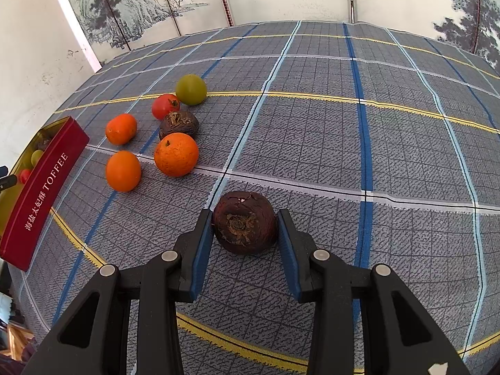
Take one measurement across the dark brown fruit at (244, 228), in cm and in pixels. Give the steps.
Physical size ~ 3.5 cm
Edge pixels: (240, 190), (248, 255)
Apparent size = sqrt((248 - 240)**2 + (255 - 190)**2) = 65 px
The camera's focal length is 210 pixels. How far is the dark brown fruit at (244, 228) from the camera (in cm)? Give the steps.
Depth = focal length * physical size / apparent size = 210 * 3.5 / 65 = 11.3 cm
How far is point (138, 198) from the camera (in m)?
0.17
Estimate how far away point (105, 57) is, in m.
1.38
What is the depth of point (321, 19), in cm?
63.0
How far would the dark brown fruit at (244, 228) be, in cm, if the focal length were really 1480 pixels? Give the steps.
Depth = focal length * physical size / apparent size = 1480 * 3.5 / 65 = 79.7 cm
